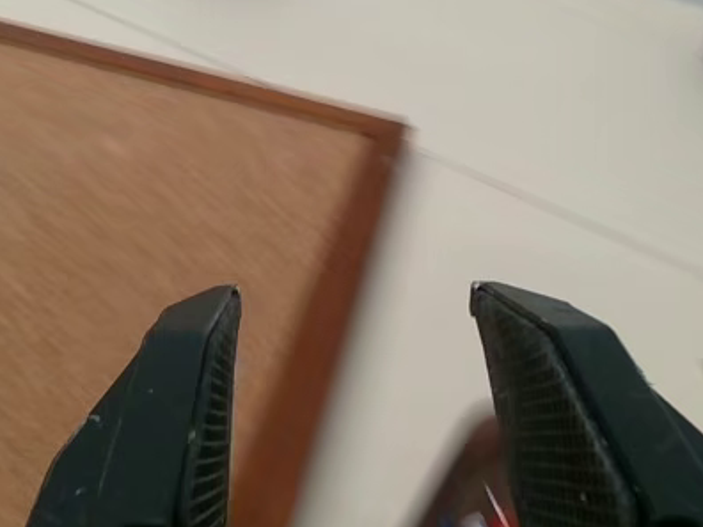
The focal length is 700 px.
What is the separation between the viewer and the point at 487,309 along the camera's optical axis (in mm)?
103

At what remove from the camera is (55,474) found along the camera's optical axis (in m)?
0.06

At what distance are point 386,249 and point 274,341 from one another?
0.07 m

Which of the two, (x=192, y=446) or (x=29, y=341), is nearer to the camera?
(x=192, y=446)

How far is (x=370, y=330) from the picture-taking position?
0.801ft

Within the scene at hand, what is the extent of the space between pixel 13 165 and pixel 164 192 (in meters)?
0.06

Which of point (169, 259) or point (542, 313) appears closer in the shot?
point (542, 313)

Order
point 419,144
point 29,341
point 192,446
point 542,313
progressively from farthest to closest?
point 419,144 → point 29,341 → point 542,313 → point 192,446

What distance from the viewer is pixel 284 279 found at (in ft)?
0.80

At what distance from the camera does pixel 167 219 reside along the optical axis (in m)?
0.26

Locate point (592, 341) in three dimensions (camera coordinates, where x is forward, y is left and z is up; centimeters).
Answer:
(7.9, -2.6, -0.8)

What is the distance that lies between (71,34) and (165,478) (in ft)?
1.25

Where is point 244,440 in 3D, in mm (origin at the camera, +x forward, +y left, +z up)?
(188, 29, -48)

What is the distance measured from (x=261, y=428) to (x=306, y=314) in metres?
0.05

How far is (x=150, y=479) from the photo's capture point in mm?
61

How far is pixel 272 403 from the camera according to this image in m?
0.20

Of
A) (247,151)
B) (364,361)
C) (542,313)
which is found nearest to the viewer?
(542,313)

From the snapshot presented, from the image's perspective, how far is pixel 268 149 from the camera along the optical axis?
30.5 cm

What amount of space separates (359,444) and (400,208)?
12.6 centimetres

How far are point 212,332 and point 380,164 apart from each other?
0.779 feet

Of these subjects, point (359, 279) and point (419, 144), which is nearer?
point (359, 279)

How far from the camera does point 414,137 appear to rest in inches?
14.03

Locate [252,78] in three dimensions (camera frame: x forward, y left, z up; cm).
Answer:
(37.7, 5.4, 10.2)
